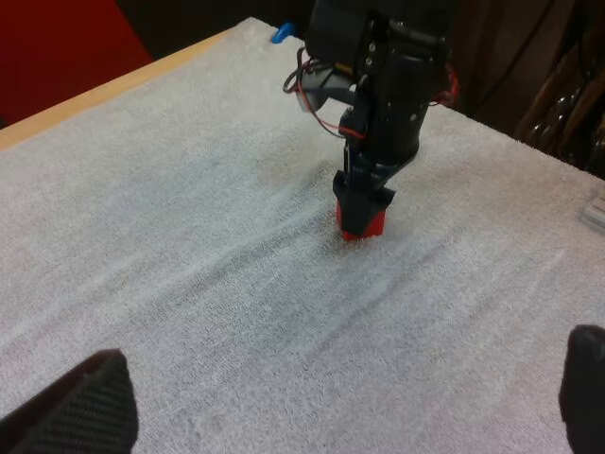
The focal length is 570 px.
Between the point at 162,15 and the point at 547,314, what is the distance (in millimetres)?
874

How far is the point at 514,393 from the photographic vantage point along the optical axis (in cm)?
43.7

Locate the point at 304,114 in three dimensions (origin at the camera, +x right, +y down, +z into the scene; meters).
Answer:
(-0.011, -0.148, 0.695)

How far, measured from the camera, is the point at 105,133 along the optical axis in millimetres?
644

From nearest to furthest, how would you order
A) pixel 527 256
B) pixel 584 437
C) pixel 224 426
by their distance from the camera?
1. pixel 584 437
2. pixel 224 426
3. pixel 527 256

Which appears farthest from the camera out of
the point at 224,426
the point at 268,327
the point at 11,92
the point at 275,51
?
the point at 11,92

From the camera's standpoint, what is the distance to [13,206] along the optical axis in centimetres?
55.6

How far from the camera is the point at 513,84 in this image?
1412 millimetres

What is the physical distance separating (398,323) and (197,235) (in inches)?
8.06

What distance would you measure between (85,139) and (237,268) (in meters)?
0.254

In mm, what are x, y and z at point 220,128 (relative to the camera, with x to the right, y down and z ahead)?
(-108, -126, 667)

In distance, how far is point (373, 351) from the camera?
1.508 feet

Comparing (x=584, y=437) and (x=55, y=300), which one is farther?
(x=55, y=300)

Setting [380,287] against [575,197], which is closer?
[380,287]

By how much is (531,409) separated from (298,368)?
0.176 meters

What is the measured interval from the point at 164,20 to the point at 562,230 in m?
0.819

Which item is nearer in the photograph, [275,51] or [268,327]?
[268,327]

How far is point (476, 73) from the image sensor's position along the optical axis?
147.1cm

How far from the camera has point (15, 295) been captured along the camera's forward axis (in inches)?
19.02

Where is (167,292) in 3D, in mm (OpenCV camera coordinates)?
(-125, 47, 493)

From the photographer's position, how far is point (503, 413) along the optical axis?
0.425 metres

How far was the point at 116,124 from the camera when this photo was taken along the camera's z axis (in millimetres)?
657

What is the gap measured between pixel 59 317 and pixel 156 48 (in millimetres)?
748
